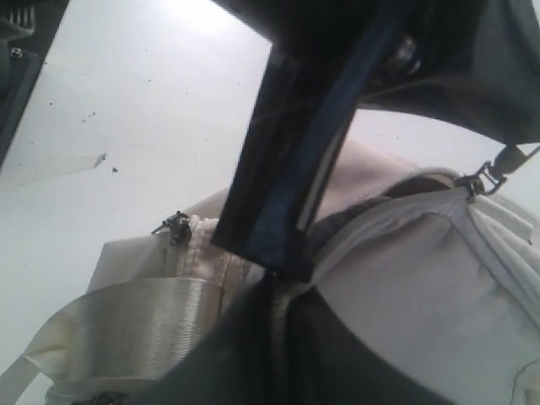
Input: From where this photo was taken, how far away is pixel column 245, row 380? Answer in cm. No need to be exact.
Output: Close to 7 cm.
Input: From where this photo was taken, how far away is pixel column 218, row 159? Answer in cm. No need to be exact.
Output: Close to 41 cm.
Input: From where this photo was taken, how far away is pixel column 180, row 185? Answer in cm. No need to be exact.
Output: Close to 38 cm.
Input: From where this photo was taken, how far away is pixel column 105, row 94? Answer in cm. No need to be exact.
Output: Close to 40 cm.
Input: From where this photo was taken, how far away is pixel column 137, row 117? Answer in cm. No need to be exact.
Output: Close to 40 cm.
